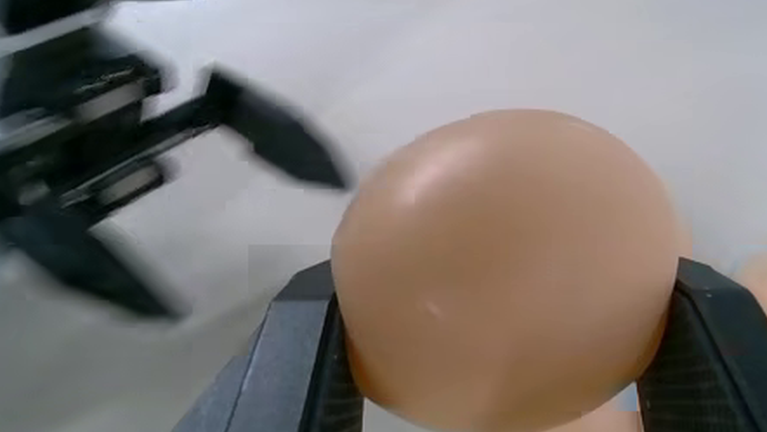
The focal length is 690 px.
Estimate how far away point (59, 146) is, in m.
0.213
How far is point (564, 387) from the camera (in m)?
0.074
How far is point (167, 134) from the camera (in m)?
0.242
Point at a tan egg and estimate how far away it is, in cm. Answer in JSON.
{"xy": [507, 252], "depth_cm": 7.3}
